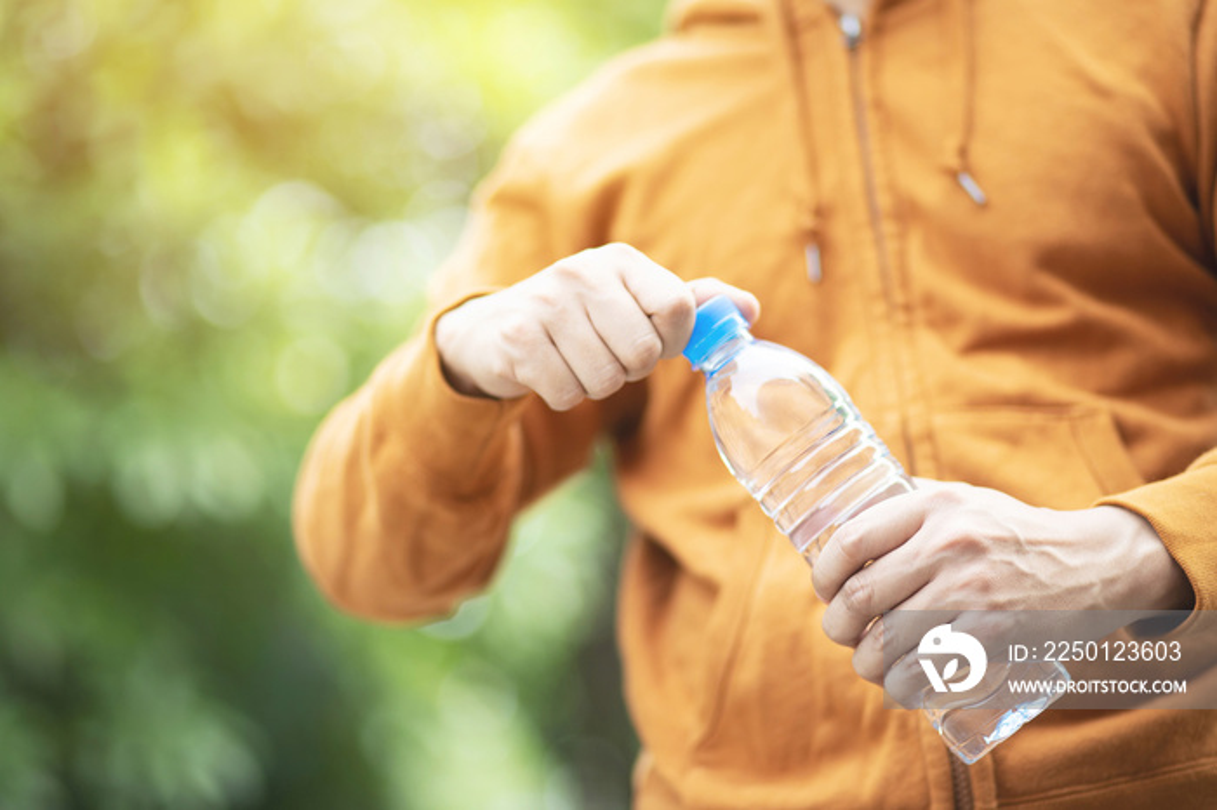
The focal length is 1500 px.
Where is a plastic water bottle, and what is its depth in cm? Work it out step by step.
Location: (830, 484)
Edge pixels: (698, 310), (1010, 734)
Apparent size = √((1010 - 698)² + (734 - 310)²) = 526 px
Actual size ≈ 22.7 cm
Depth = focal length × actual size / apparent size = 1500 × 22.7 / 526 = 64.7 cm
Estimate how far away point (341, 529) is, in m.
0.732
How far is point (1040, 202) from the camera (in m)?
0.669
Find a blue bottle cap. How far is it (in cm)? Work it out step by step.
Location: (713, 329)
Edge pixels: (689, 360), (732, 303)
Apparent size = √((732 - 689)² + (360 - 303)²) = 71 px
Actual size ≈ 2.8 cm
Depth = focal length × actual size / apparent size = 1500 × 2.8 / 71 = 59.2 cm
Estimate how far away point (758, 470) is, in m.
0.651
